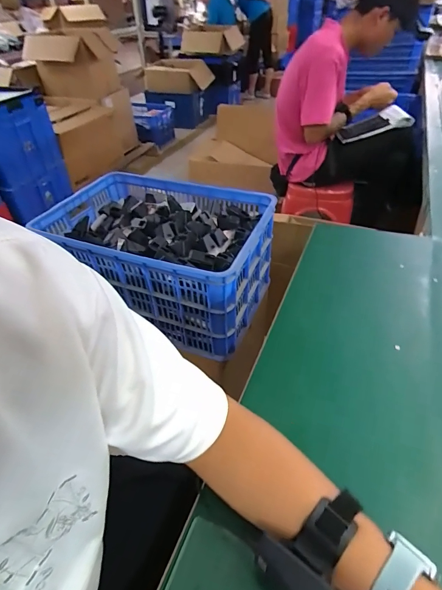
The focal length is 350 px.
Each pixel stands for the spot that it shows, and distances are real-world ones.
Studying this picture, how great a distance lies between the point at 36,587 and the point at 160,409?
0.208 meters

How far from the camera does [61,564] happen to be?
0.347m

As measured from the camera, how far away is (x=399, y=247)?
0.703 metres

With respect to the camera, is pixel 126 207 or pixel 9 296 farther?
pixel 126 207

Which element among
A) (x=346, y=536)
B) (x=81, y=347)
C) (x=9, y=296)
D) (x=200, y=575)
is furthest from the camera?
(x=200, y=575)

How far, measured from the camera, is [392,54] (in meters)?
2.284

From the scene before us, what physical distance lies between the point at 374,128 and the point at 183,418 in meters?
1.506

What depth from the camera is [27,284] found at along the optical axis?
229 millimetres

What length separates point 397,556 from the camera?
27.5 centimetres

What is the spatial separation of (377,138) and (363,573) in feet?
5.092

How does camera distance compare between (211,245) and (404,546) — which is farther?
(211,245)

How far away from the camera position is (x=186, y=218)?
1.023 metres

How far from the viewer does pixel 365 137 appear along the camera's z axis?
1.403 meters

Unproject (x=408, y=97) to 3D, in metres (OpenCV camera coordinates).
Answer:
(1.032, -1.088, 1.907)

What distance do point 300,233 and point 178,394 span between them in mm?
907

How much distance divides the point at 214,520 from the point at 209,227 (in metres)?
0.749

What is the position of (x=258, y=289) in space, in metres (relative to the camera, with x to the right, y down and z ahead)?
(0.117, -0.018, 1.079)

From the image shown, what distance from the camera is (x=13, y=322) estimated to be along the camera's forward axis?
22.4 centimetres

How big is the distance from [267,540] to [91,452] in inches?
6.86

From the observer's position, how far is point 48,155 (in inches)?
86.31

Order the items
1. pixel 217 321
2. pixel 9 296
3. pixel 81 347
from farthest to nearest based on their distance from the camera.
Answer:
pixel 217 321 → pixel 81 347 → pixel 9 296

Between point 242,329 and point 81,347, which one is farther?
point 242,329

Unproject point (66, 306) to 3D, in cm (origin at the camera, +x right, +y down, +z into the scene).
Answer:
(-11.0, 0.8, 24.7)
